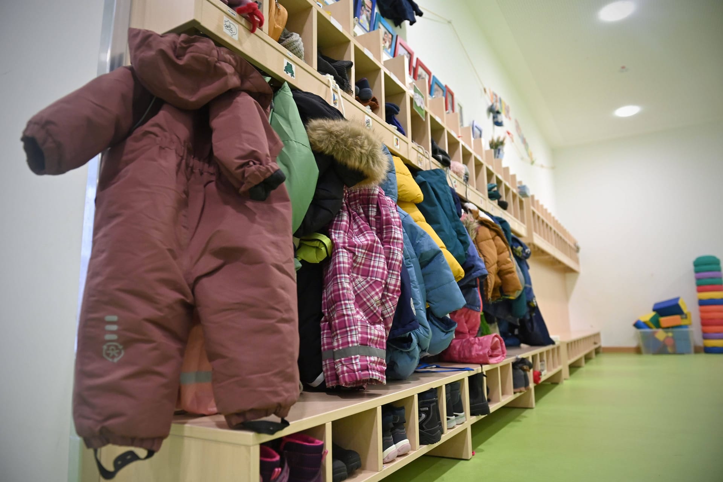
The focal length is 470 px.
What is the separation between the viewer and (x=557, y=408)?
3.13 meters

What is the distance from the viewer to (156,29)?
1293mm

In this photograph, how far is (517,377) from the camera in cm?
283

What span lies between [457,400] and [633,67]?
20.3 ft

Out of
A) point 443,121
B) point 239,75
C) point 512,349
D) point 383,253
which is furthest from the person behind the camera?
point 512,349

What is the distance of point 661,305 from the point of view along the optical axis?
731cm

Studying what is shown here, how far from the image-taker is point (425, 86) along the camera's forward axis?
109 inches

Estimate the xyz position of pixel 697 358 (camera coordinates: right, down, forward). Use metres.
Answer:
(4.60, 1.60, 6.38)

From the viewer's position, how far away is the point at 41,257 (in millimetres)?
1346

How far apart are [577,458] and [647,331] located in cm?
654

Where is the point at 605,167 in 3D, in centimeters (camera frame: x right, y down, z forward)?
(453, -137, 866)

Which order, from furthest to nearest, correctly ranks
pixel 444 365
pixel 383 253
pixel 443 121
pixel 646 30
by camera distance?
pixel 646 30
pixel 443 121
pixel 444 365
pixel 383 253

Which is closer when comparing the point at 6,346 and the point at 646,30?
the point at 6,346

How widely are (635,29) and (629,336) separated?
5.05 m

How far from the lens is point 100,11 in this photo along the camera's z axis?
4.56 feet

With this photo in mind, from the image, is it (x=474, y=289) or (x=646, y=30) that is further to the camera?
(x=646, y=30)

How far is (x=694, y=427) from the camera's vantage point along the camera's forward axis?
2436mm

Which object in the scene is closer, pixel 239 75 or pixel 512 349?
pixel 239 75

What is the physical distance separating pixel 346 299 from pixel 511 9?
503cm

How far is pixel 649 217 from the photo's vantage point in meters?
8.15

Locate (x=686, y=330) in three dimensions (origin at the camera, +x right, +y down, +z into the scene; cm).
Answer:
(495, 137, 711)

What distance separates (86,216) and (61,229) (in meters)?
0.10

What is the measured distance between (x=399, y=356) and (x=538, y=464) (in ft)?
2.67
